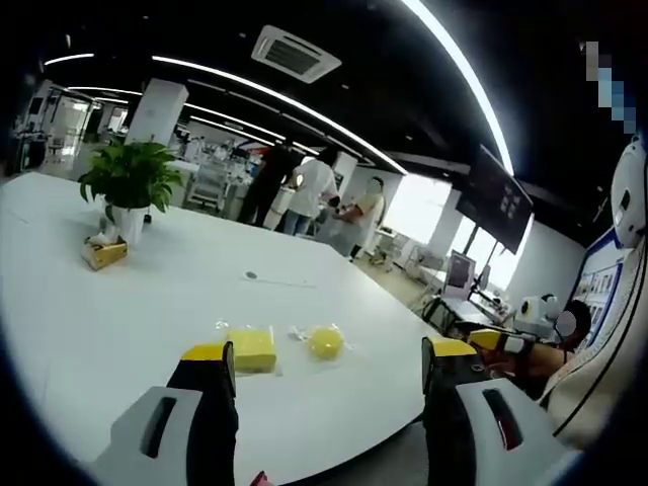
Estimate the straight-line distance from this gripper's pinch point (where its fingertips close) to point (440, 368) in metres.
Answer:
0.074

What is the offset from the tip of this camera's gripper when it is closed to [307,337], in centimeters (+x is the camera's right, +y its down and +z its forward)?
(-5.0, 18.6, 37.6)

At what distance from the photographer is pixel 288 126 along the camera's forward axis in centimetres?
571.2

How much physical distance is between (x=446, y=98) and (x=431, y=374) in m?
3.075

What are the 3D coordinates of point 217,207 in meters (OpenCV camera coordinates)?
(-1.756, -0.573, 3.043)

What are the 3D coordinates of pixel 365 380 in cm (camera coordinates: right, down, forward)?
(8.6, 31.8, 42.0)

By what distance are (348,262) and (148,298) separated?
1.104m

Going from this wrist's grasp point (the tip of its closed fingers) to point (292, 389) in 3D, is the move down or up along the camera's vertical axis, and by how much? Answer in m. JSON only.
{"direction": "down", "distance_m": 0.224}

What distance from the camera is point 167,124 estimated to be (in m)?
3.347

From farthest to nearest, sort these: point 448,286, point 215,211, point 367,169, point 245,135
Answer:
point 367,169
point 245,135
point 215,211
point 448,286

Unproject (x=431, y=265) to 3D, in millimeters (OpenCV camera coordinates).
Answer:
(2400, 520, 4544)

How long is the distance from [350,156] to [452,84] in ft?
16.901

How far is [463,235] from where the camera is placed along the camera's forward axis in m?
4.285

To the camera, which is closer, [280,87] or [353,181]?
[280,87]

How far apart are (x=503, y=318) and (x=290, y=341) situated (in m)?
2.231

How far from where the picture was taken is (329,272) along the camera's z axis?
1017 millimetres

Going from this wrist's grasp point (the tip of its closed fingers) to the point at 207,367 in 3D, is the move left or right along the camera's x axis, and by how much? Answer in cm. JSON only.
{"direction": "left", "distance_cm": 5.1}

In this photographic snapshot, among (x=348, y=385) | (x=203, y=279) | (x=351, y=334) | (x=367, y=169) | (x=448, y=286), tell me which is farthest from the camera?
(x=367, y=169)

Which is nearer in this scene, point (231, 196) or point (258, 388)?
point (258, 388)

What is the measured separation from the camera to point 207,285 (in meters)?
0.518

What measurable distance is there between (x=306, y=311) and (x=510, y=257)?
4.720 m

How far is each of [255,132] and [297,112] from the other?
1701 mm

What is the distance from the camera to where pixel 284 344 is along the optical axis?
1.461 feet

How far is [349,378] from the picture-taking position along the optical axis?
413mm

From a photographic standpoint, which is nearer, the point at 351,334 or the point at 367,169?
the point at 351,334

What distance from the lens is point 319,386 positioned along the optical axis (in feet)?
1.189

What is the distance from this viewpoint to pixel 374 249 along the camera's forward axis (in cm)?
507.5
